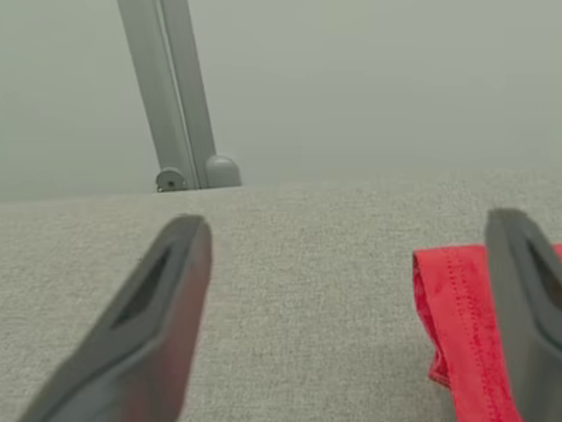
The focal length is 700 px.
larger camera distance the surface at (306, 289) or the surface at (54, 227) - The surface at (54, 227)
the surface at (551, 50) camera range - 74.0 cm
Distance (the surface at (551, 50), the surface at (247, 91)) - 34.3 cm
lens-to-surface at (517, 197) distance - 45.4 cm
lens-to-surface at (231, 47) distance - 77.8 cm
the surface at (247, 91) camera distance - 80.3 cm
